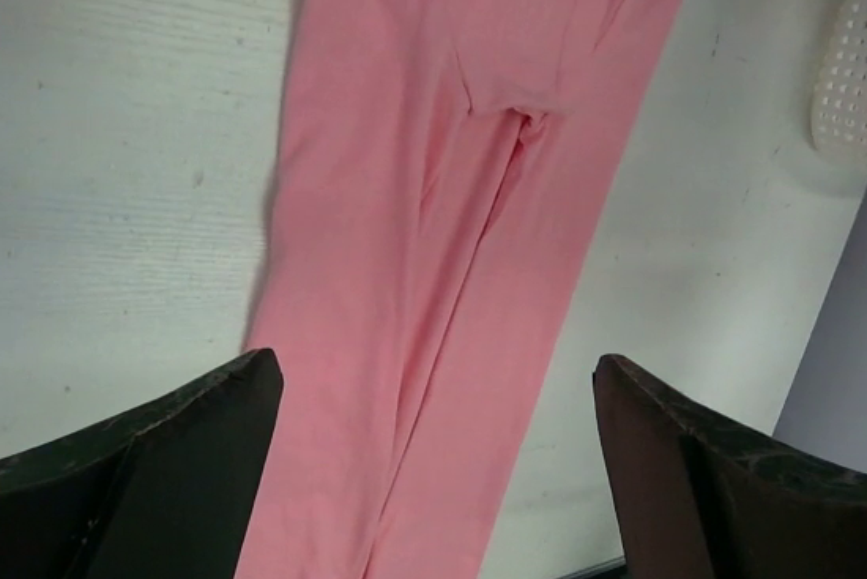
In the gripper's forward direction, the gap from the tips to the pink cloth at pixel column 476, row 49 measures 22 cm.
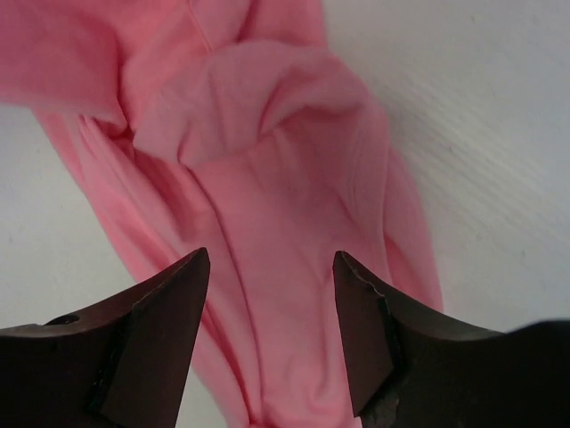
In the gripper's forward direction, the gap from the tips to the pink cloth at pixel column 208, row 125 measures 7 cm.
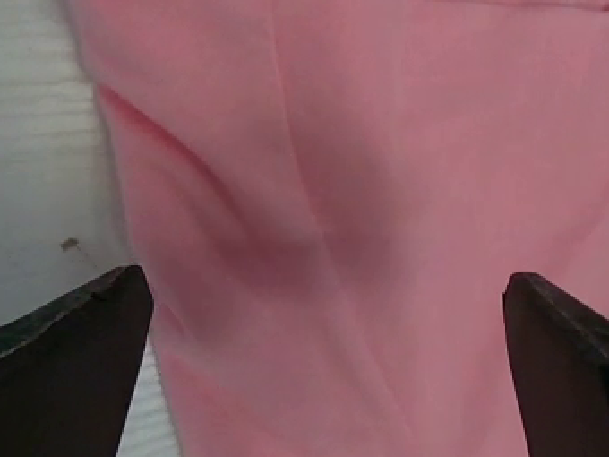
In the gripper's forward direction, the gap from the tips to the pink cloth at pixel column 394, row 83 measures 6 cm.
